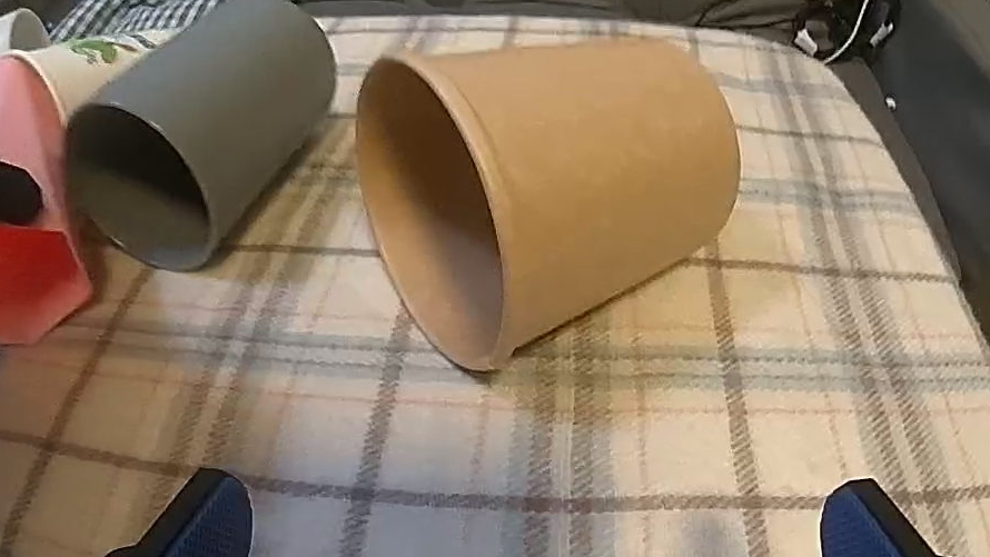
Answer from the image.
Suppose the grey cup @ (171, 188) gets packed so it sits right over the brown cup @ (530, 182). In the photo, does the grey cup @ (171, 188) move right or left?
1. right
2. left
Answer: 1. right
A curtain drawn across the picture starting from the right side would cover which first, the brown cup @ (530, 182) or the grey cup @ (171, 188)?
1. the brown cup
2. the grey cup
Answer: 1. the brown cup
